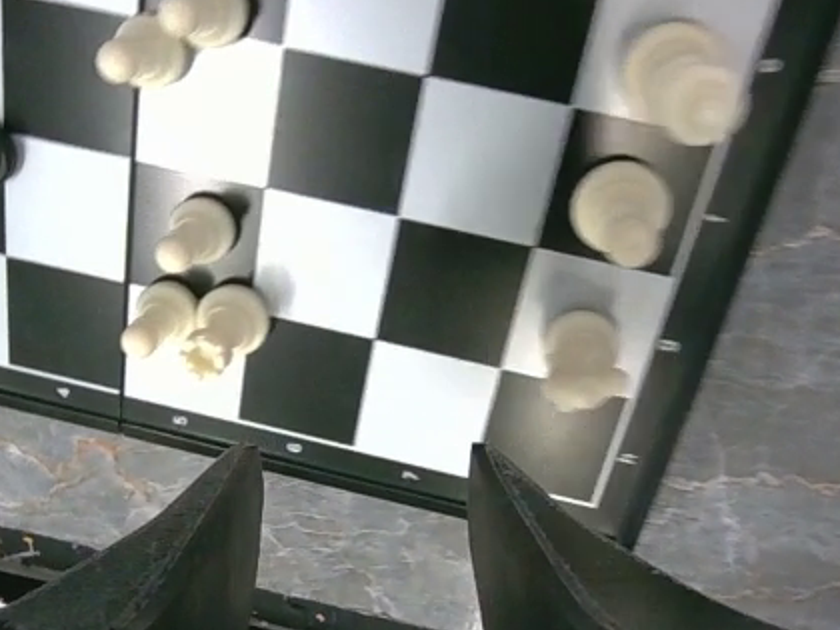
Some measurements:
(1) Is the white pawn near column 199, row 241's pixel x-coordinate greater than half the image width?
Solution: no
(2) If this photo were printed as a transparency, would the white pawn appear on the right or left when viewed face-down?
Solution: right
